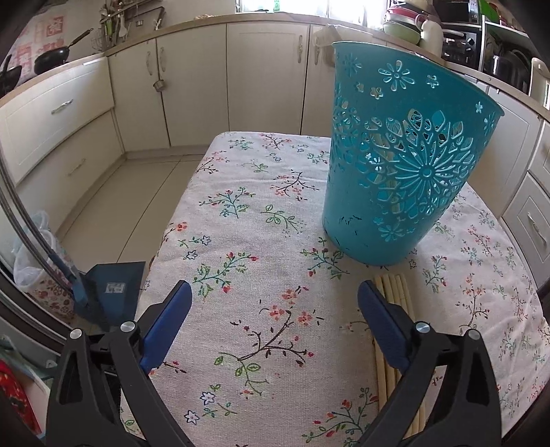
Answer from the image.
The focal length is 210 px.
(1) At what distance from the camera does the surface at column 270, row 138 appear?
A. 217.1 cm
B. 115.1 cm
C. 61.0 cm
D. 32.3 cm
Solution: D
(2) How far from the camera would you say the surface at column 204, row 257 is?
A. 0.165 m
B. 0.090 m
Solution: A
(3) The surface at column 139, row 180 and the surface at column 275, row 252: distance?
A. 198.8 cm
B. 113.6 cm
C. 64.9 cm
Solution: B
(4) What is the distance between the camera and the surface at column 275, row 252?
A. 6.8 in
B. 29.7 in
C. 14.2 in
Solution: A
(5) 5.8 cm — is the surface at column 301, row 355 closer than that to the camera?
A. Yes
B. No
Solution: B
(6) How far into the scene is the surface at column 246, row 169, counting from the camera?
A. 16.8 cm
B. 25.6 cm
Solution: B
